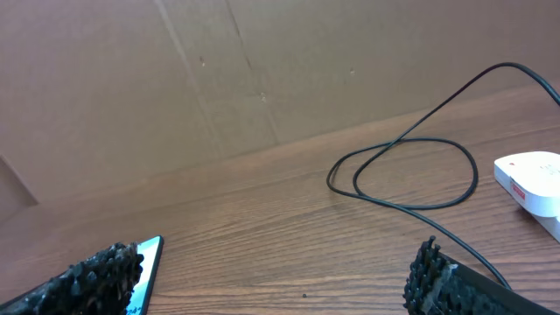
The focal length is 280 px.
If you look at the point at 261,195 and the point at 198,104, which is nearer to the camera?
the point at 261,195

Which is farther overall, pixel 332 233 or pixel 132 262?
pixel 332 233

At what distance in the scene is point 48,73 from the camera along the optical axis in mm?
683

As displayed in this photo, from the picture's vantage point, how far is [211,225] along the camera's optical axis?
0.462 meters

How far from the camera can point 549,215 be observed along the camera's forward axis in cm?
24.8

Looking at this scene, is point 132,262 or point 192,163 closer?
point 132,262

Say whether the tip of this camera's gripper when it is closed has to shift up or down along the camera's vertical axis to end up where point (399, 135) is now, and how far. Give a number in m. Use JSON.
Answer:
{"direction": "up", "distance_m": 0.073}

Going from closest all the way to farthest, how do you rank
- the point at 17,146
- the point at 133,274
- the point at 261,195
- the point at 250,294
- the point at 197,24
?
the point at 133,274 → the point at 250,294 → the point at 261,195 → the point at 197,24 → the point at 17,146

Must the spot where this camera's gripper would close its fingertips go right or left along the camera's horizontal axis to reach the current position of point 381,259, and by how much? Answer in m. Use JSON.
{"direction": "right", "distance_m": 0.109}

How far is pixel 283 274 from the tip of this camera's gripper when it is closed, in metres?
0.252

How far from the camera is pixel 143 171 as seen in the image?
766 millimetres

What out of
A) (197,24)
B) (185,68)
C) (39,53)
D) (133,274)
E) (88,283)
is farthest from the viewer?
(39,53)

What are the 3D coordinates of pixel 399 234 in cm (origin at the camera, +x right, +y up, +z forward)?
(13.8, -8.8, 31.9)

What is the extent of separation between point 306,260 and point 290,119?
35.8 cm

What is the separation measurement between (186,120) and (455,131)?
0.551 m

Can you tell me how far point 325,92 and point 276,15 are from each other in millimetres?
176

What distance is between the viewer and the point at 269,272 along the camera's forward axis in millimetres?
335

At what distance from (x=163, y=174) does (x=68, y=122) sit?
28.2cm

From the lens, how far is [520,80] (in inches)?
20.26

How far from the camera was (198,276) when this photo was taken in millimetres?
368

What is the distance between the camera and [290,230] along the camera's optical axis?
1.265 ft

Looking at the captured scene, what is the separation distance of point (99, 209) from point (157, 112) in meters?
0.280

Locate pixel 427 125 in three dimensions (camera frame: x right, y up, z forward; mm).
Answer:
(269, 55, 506)

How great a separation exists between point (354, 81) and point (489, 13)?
0.244 meters

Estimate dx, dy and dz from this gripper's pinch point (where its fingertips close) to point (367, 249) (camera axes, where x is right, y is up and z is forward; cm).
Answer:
(10.0, -6.9, 22.0)

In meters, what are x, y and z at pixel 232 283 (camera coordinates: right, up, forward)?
(-0.054, -0.152, 0.339)

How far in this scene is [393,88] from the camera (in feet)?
1.843
